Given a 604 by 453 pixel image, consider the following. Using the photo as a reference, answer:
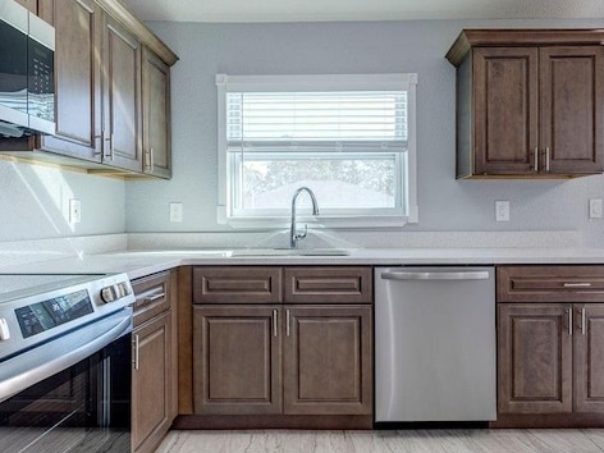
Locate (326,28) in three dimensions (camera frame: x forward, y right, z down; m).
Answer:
(3.15, 0.15, -1.21)

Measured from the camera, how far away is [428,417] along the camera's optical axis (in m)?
2.47

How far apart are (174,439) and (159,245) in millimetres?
1158

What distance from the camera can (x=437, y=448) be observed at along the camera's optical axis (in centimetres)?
235

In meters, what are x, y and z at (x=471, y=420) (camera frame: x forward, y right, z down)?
(2.46, 0.82, 0.93)

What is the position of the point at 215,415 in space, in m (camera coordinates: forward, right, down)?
(2.60, -0.42, 0.93)

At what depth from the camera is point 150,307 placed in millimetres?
2211

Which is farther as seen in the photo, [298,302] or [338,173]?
[338,173]

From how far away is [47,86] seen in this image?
5.93 ft

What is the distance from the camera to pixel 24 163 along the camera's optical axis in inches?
90.7

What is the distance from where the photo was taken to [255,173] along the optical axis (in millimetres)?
3221

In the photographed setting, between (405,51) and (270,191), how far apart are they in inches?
46.8

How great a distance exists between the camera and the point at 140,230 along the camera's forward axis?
3226mm

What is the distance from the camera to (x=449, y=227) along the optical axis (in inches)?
123

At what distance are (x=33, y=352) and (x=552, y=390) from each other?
2237 mm

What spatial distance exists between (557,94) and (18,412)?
2.74 meters

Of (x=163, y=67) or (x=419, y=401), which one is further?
(x=163, y=67)

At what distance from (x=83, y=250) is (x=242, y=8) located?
161 cm

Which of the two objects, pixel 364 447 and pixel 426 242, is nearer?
pixel 364 447

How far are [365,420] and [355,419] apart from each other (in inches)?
2.0

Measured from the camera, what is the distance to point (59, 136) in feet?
6.46
